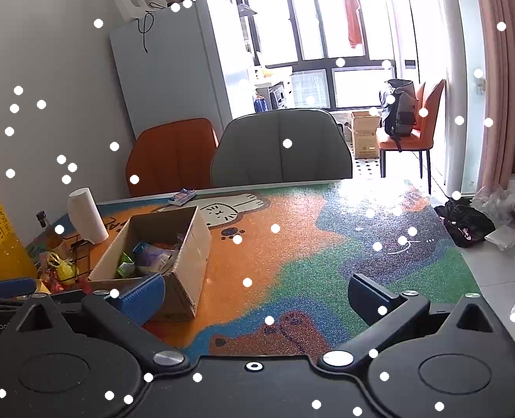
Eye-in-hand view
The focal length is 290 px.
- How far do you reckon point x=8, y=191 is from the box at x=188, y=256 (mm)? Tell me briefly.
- 790 mm or so.
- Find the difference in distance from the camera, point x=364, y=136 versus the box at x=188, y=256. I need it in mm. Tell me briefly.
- Around 2217 mm deeper.
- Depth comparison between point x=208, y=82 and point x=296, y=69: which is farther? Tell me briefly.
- Point x=296, y=69 is further.
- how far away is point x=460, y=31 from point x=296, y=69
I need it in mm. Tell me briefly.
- They're about 2097 mm apart.
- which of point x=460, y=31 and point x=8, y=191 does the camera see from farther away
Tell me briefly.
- Point x=460, y=31 is the more distant one.
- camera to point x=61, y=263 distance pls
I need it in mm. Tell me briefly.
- 542 mm from the camera.
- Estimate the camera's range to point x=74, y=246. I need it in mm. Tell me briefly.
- Approximately 665 mm.
